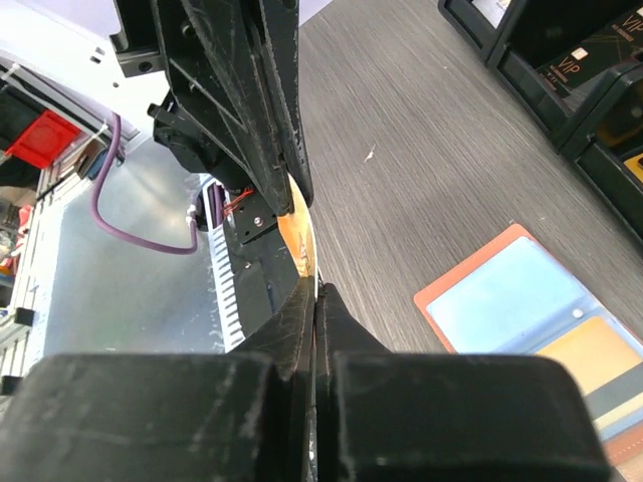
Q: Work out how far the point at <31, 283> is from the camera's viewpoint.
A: 71 centimetres.
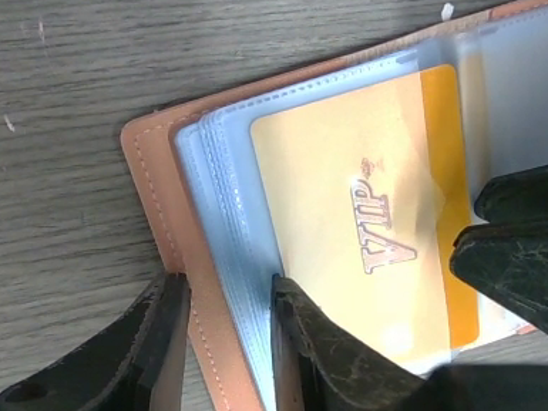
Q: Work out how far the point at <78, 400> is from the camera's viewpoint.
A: 7 centimetres.
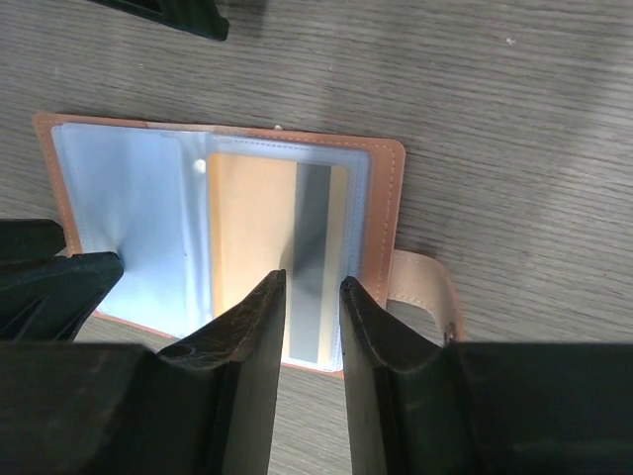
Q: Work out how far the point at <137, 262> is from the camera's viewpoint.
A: 18 centimetres.
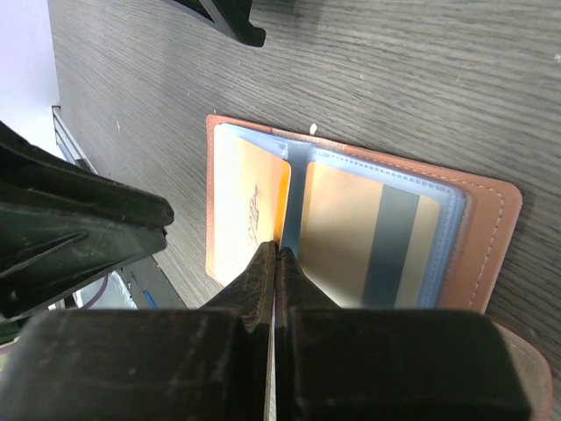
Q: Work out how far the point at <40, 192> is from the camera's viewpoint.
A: 15 centimetres.
